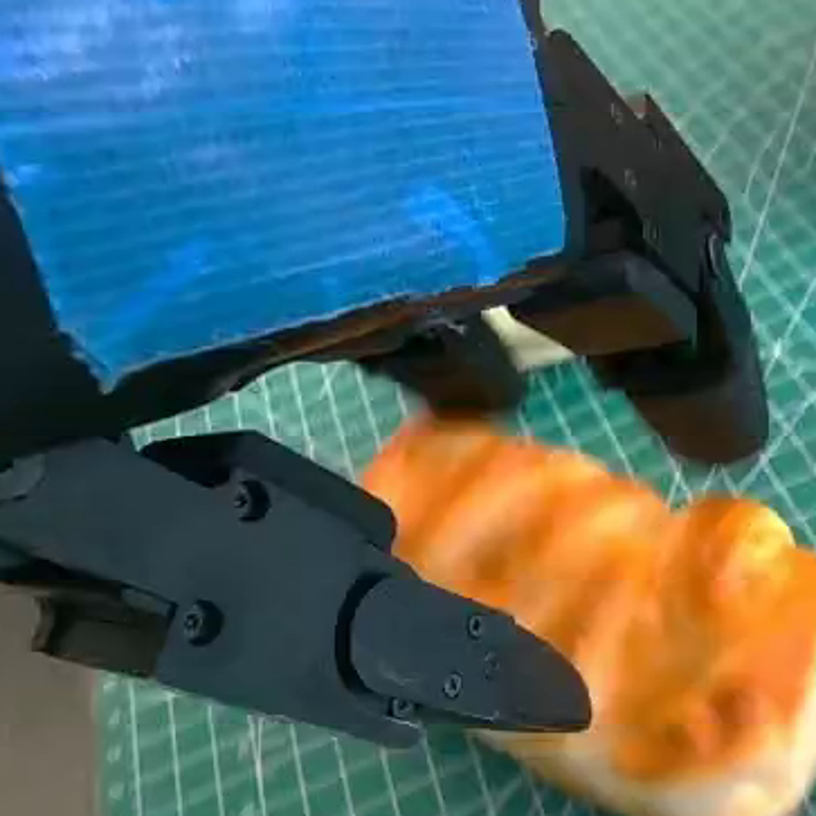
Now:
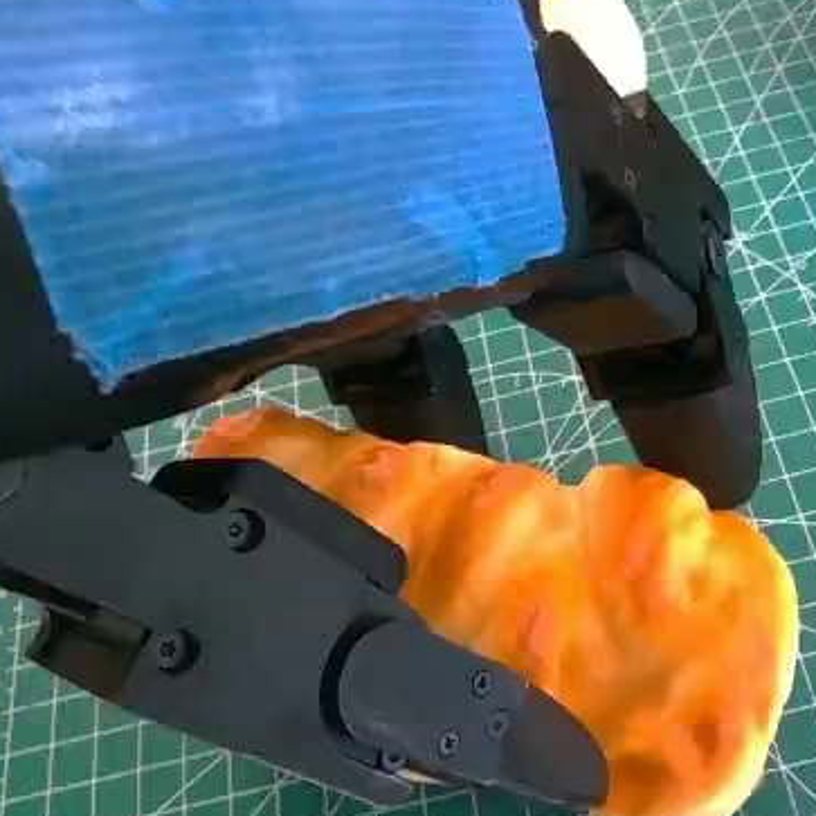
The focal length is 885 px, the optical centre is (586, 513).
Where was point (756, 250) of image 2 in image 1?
[795, 357]
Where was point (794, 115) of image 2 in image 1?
[799, 227]
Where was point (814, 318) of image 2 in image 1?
out of view
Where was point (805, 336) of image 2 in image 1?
out of view
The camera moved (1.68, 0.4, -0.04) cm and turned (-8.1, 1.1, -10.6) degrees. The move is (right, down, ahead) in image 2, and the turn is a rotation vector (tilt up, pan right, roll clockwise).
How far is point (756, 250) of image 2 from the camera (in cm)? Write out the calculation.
Match in image 1: (795, 357)
Lens distortion: small
Corrected for the turn = (795, 357) rotated by (8.1, -1.1, 10.6) degrees = (821, 267)
Shift in x = 821 − 756 = 65 px
Pixels from centre = 821 − 586 = 235 px
Depth = (focal length × move right − pixels from centre × move ahead) / shift = (885 × 1.68 − 235 × (-0.04)) / 65 = (1486.8 − (-9.4)) / 65 = 1496.2 / 65 = 23.0 cm
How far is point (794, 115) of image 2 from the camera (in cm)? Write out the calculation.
Match in image 1: (799, 227)
Lens distortion: small
Corrected for the turn = (799, 227) rotated by (8.1, -1.1, 10.6) degrees = (856, 130)
Shift in x = 856 − 794 = 62 px
Pixels from centre = 856 − 586 = 270 px
Depth = (focal length × move right − pixels from centre × move ahead) / shift = (885 × 1.68 − 270 × (-0.04)) / 62 = (1486.8 − (-10.8)) / 62 = 1497.6 / 62 = 24.2 cm
